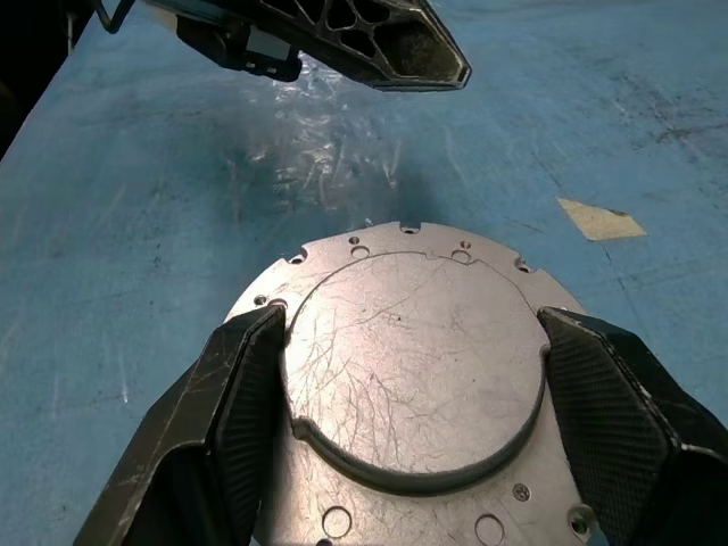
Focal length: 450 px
is the lid seen at (410,386) further away than 5 cm from cam
yes
The point at (324,329) further away than the point at (317,162)?
no
Which is further off, the point at (42,156) or the point at (251,443)?
the point at (42,156)
Find the depth of the point at (548,171).
about 20.6 cm
Give me the direct distance from the lid seen at (410,386) to the point at (324,329).
about 2.2 cm
